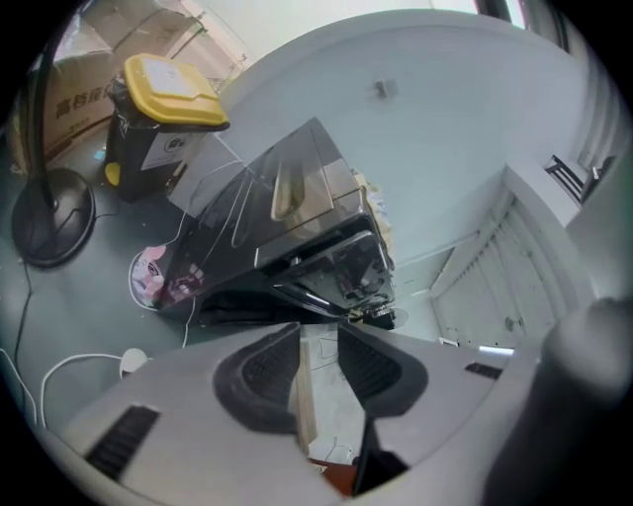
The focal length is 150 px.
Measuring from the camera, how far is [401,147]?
0.70 metres

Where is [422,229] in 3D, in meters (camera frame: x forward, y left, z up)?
(1.369, -1.111, 0.233)

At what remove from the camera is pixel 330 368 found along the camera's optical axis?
226.8cm

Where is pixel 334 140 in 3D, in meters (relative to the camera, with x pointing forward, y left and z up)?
(0.667, -0.092, 0.578)

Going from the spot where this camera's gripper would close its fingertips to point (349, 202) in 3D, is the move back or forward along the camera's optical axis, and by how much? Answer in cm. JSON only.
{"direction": "forward", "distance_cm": 2.4}

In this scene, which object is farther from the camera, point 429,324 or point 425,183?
point 429,324

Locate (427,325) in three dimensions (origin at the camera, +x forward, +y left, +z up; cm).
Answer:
(397.9, -366.9, -245.7)

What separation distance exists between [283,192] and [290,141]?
265mm

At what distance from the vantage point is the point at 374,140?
672 mm

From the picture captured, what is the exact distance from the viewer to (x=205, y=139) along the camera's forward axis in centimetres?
41.9

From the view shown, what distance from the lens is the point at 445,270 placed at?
2.79 m

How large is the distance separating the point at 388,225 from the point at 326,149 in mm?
232

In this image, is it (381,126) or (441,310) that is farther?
(441,310)

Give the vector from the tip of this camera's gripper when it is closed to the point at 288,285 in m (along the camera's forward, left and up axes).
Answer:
(0.060, 0.042, 0.014)

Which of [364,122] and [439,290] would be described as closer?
[364,122]

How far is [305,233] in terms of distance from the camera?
144 mm

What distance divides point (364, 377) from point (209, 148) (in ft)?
2.54

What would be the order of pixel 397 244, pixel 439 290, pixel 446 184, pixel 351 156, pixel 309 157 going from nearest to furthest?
pixel 309 157, pixel 351 156, pixel 446 184, pixel 397 244, pixel 439 290

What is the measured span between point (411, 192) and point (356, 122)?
2.200ft

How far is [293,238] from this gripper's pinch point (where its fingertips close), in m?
0.09

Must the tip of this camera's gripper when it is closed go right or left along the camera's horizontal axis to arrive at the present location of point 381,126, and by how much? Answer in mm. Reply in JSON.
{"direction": "right", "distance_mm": 327}

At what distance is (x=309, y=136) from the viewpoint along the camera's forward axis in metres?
0.30

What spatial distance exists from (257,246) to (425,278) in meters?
4.12

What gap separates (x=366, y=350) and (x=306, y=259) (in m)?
0.10

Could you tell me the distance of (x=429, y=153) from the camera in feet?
2.33

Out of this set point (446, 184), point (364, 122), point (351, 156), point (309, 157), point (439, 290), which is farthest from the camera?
point (439, 290)

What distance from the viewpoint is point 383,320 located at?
244.6cm
